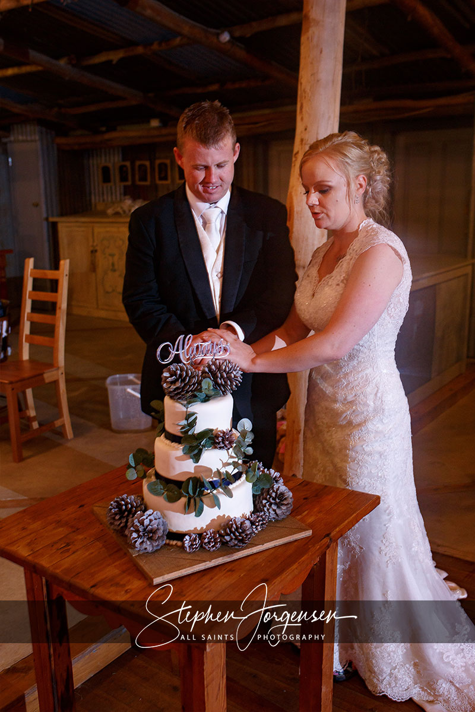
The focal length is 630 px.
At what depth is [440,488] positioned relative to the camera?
3727 millimetres

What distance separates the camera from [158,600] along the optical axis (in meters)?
1.30

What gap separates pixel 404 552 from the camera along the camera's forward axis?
2.09 m

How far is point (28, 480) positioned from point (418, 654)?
2671mm

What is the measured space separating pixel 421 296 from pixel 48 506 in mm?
3887

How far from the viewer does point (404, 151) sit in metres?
7.20

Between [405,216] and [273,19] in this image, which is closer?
[273,19]

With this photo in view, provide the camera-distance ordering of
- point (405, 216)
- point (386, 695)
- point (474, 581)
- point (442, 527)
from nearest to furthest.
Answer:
point (386, 695)
point (474, 581)
point (442, 527)
point (405, 216)

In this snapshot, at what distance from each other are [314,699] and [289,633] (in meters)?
0.51

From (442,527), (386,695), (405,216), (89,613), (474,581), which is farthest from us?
(405,216)

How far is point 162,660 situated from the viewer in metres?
2.24

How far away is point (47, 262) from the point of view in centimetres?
984

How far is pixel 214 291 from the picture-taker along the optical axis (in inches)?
91.4

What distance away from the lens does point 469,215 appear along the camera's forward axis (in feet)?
20.8

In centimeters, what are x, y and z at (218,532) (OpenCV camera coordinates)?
(-4, 41, 145)

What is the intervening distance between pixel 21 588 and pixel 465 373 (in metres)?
4.92

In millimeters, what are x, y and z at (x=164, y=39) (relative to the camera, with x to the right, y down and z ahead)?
(-727, -3139, 6211)

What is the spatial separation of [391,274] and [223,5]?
4487 millimetres

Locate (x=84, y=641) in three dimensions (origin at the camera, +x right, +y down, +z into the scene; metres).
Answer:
(-0.54, 1.01, 2.21)

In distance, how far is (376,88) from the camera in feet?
23.0

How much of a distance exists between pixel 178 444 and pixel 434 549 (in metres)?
1.97

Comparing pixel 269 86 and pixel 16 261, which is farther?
pixel 16 261

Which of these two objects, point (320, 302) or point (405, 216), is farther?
point (405, 216)
